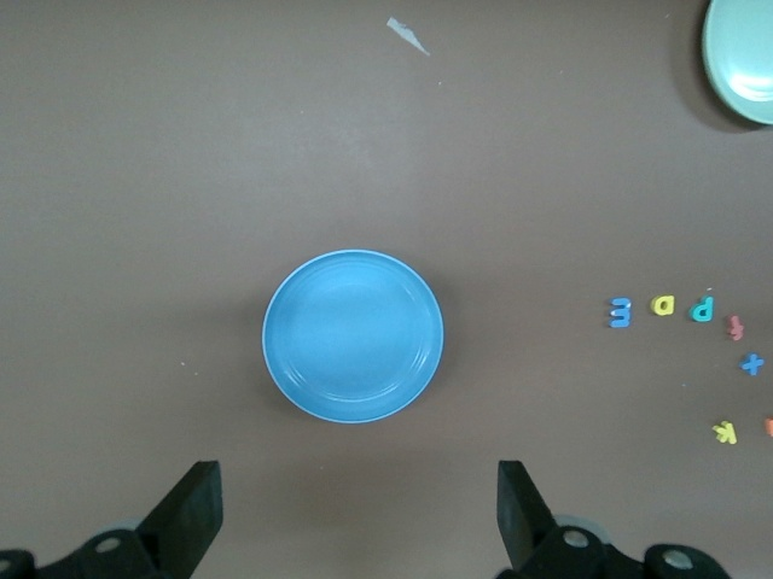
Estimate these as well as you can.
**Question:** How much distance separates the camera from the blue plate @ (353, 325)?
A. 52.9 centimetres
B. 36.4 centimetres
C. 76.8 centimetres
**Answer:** A

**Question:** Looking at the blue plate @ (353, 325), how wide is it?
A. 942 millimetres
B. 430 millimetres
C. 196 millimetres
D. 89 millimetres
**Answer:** C

